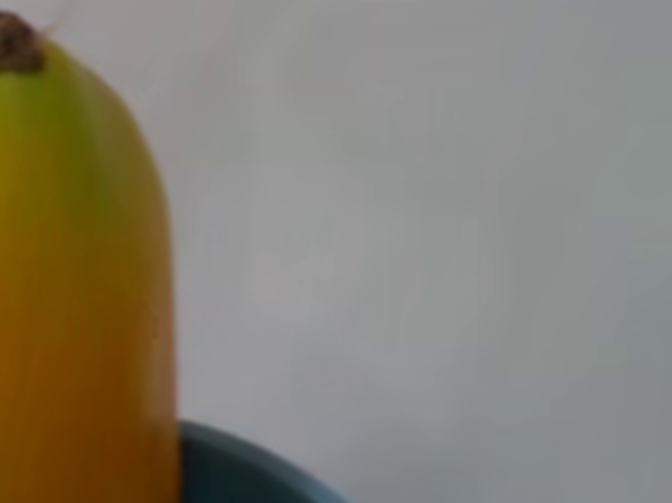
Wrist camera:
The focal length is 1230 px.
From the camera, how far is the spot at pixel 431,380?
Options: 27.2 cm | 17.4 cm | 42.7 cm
27.2 cm
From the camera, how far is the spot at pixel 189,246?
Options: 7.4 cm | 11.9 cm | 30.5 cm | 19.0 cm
30.5 cm
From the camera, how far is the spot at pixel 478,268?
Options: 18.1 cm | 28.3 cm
28.3 cm
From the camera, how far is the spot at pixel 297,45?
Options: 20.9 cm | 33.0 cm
33.0 cm
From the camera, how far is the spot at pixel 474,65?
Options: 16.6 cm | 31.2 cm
31.2 cm
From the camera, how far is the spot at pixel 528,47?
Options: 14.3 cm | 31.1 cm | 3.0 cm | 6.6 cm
31.1 cm
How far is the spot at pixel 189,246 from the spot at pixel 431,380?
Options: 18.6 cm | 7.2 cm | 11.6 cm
7.2 cm
